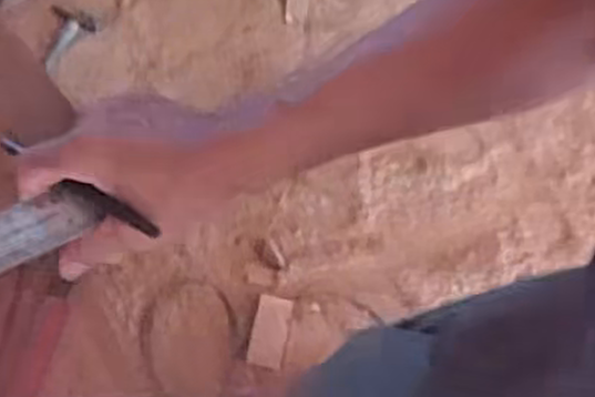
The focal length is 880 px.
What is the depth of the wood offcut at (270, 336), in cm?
132.6
